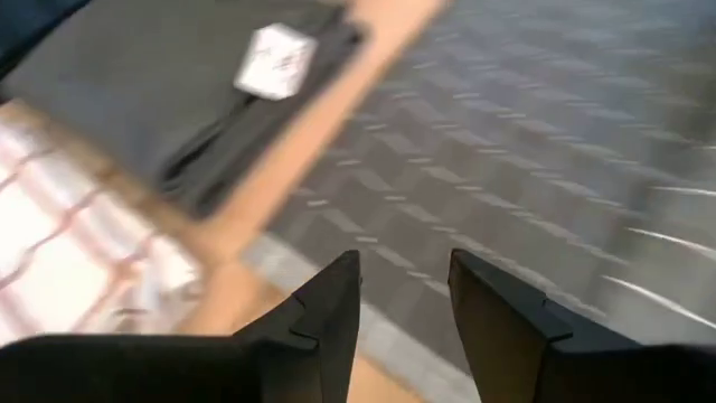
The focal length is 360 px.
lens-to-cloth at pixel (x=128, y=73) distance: 27 cm
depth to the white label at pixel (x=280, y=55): 25 cm
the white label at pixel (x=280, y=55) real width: 4 cm
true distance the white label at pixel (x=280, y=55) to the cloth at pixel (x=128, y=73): 12 cm
